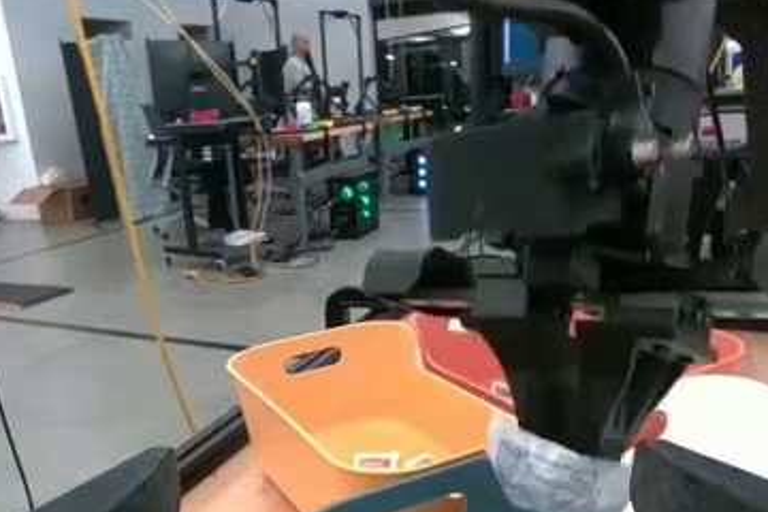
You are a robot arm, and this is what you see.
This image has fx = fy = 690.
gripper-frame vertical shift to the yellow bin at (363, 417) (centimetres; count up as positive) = -18.2
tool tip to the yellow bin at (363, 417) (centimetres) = 43.5
